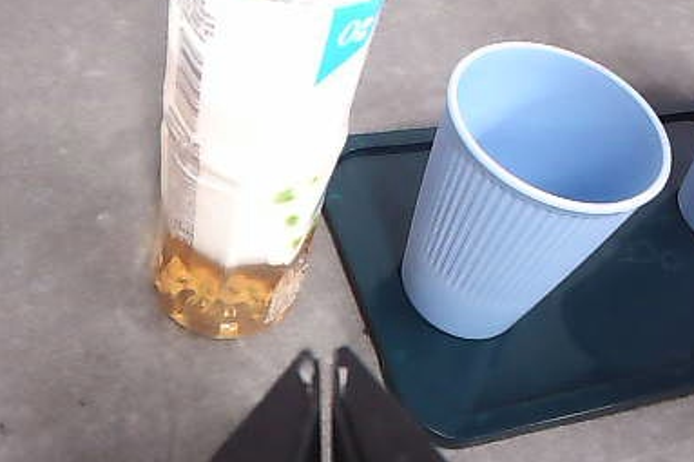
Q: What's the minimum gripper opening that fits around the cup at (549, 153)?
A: 7.4 cm.
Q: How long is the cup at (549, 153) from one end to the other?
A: 11.7 cm.
